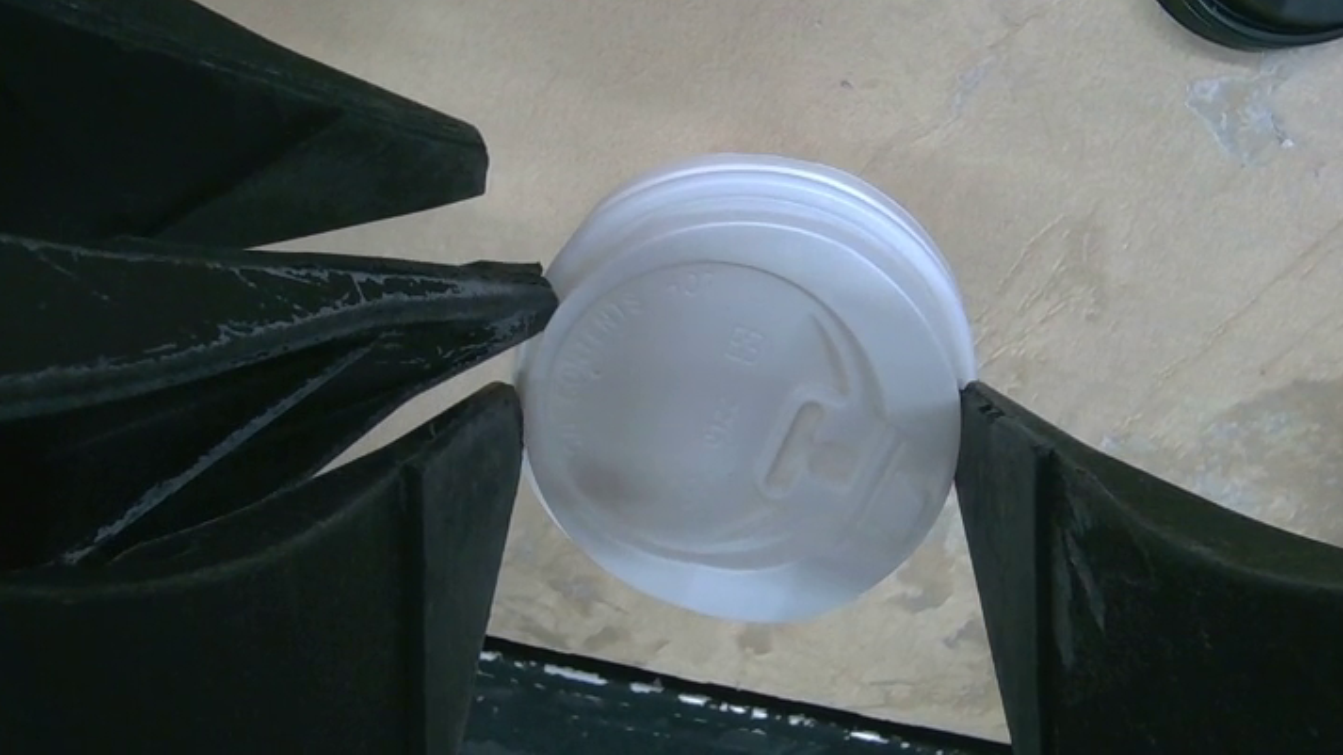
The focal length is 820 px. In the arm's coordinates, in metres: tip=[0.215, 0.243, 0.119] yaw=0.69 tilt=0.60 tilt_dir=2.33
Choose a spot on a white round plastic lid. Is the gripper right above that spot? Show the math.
White round plastic lid: pixel (748, 364)
Where the gripper would land: (735, 399)
Error right in the image ≈ 0.003 m
Error up in the image ≈ 0.009 m
Image right, in the arm's axes = (cos(yaw), sin(yaw)) = (cos(0.69), sin(0.69)) = (0.771, 0.637)
Image up, in the arm's axes = (-sin(yaw), cos(yaw)) = (-0.637, 0.771)
Move = error right * image right + error up * image up = 0.003 * (0.771, 0.637) + 0.009 * (-0.637, 0.771) = (-0.003, 0.009) m
Target = tip + move = (0.215, 0.243) + (-0.003, 0.009) = (0.212, 0.252) m
Length of the move = sqrt((-0.003)^2 + 0.009^2) = 0.009 m
Lined up (within 0.02 m)? 0.009 < 0.02, so yes
